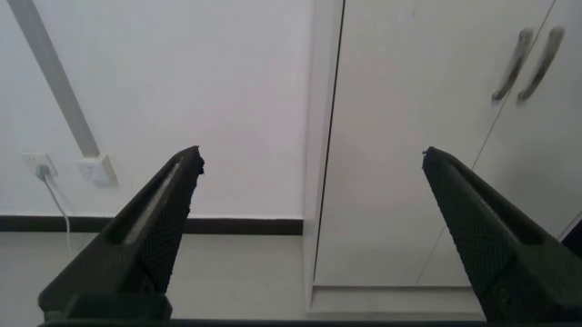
distance camera point (360, 305)
Tell me briefly. The camera is 64.5 centimetres from point (360, 305).
What distance separates point (519, 62) from point (266, 113)? Tell me briefly. 39.5 centimetres
Is the distance from the camera to point (23, 252) smaller than the distance from the camera to point (519, 62)? no
For my depth test, please say which of point (46, 172) and point (443, 26) is the farther object. Tell me briefly. That would be point (46, 172).
How much distance lies between point (306, 306) and point (443, 26), point to point? Tell me briefly. Best guess: 56.7 centimetres.
Depth estimate for point (306, 306), please. Tell me briefly. Roughly 63.0 centimetres from the viewpoint.
